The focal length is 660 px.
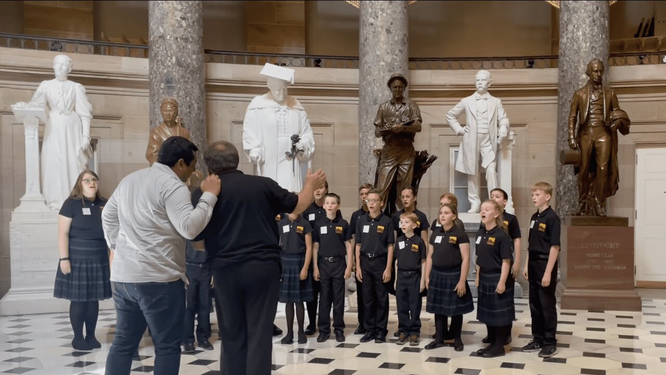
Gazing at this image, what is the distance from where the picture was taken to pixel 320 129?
460 inches

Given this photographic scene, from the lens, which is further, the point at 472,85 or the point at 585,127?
the point at 472,85

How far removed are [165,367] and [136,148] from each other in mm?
7573

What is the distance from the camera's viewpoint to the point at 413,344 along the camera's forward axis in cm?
611

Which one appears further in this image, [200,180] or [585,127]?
[585,127]

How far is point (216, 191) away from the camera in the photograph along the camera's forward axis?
3.72 metres

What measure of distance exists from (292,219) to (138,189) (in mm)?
2644

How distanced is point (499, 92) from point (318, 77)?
3221mm

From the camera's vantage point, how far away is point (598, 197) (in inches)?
332

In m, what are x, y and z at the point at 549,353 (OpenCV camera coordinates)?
(1.89, 1.44, 5.78)

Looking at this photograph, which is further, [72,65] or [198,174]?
[72,65]

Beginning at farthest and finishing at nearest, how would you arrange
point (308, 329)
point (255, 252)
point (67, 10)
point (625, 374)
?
1. point (67, 10)
2. point (308, 329)
3. point (625, 374)
4. point (255, 252)

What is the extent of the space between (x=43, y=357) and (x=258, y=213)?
3.26 metres

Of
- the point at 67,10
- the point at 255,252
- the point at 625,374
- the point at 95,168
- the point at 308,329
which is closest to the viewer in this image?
the point at 255,252

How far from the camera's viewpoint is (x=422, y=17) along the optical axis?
585 inches

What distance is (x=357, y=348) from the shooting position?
6.05 meters

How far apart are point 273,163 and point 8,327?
11.7 feet

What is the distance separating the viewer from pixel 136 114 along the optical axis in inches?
429

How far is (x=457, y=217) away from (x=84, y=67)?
6.98 m

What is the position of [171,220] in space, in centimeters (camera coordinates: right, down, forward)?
(-90, 18, 370)

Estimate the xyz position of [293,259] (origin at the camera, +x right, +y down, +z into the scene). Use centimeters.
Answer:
(-38, 68, 634)

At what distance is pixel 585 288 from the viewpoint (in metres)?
8.34

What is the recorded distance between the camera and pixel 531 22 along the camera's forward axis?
14.6 meters
